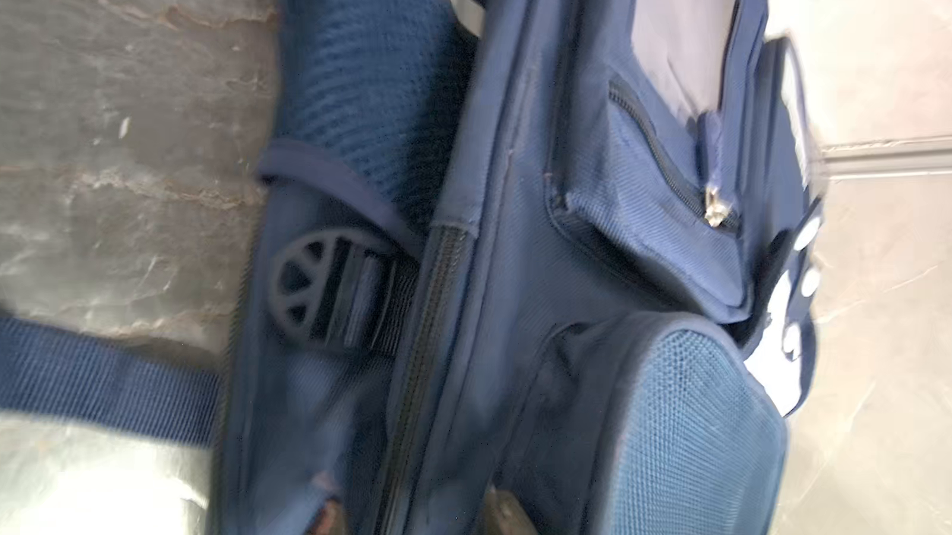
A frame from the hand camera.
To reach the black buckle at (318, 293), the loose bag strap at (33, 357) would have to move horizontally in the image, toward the right.
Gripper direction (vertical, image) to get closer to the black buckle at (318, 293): up.
